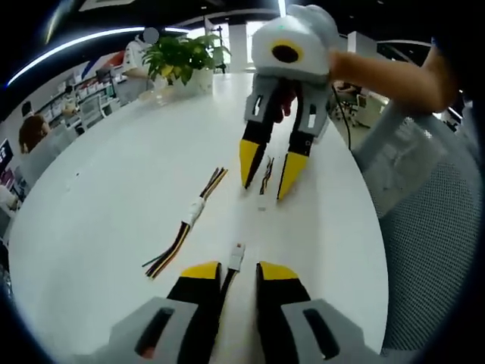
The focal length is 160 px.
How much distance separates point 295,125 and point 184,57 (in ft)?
1.995

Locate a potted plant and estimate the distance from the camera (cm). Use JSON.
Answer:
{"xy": [180, 59], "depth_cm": 44.2}

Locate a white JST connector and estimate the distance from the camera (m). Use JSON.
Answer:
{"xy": [237, 255], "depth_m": 0.136}

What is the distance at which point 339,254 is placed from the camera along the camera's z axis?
12.8cm

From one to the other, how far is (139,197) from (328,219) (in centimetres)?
24.1

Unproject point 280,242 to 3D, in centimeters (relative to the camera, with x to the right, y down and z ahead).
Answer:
(3.8, 5.1, 14.4)

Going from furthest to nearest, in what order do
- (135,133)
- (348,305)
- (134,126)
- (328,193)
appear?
(134,126)
(135,133)
(328,193)
(348,305)

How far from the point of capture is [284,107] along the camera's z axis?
18.0 centimetres

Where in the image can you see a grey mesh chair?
(425, 250)

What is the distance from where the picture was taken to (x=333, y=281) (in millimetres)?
110

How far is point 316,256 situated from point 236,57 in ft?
20.120

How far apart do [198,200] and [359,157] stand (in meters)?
0.298

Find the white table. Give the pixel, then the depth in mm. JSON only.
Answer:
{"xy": [113, 174], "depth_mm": 229}

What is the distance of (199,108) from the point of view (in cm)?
45.0

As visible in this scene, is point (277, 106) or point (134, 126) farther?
point (134, 126)

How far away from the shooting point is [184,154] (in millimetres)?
256

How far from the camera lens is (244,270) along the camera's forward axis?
127 millimetres

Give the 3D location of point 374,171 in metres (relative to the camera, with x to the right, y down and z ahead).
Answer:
(0.244, -0.031, 0.215)

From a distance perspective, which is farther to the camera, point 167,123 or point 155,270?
point 167,123

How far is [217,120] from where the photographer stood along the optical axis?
361 mm

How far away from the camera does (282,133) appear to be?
304 millimetres
